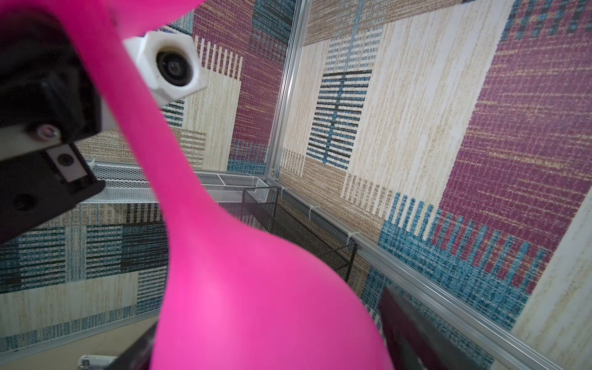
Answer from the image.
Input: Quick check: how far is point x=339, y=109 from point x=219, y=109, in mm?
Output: 337 millimeters
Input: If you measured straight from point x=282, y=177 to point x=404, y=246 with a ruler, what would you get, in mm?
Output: 426 millimeters
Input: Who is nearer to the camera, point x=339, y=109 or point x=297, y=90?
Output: point x=339, y=109
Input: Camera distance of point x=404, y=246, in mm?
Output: 410 millimeters
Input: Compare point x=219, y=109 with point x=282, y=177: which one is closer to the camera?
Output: point x=219, y=109
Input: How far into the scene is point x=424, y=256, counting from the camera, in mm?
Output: 383 millimeters
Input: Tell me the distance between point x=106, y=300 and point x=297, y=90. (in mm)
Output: 793 millimeters
